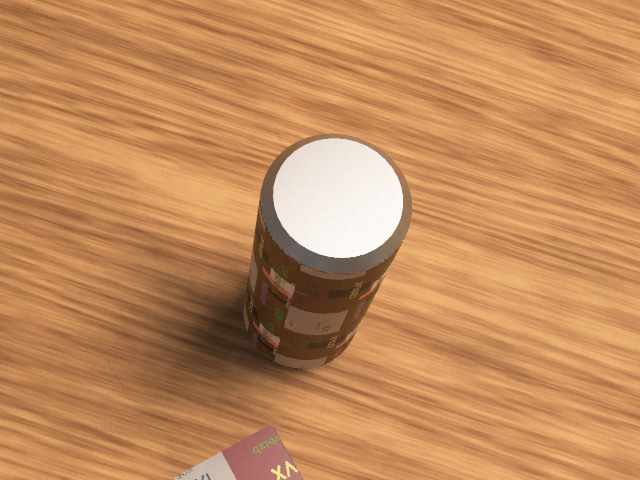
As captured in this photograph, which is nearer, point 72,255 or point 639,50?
point 72,255

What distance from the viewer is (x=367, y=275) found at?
0.344 metres

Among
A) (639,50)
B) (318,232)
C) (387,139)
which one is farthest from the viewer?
(639,50)

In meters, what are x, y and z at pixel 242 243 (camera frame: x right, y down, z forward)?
(-0.037, 0.002, 0.474)

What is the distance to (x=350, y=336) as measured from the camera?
0.430 meters

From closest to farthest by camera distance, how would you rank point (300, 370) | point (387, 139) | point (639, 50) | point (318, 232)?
point (318, 232)
point (300, 370)
point (387, 139)
point (639, 50)

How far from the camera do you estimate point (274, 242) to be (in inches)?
13.28

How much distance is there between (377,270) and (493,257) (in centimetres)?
15.6

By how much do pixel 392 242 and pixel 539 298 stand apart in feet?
0.548

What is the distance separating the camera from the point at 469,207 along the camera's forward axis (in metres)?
0.495

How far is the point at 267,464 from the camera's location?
435mm

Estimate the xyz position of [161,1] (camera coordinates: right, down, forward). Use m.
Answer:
(-0.083, -0.125, 0.520)

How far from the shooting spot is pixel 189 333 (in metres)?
0.454

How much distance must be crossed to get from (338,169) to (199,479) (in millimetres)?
165

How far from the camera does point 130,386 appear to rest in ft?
1.451

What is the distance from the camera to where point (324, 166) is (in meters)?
0.344

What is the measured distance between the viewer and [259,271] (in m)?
0.376

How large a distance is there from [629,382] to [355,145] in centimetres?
20.7

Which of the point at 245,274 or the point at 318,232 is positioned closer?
the point at 318,232

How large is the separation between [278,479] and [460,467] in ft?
0.269

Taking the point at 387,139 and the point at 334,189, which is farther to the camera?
the point at 387,139

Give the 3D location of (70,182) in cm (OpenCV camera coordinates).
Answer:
(-11.9, -2.8, 47.6)
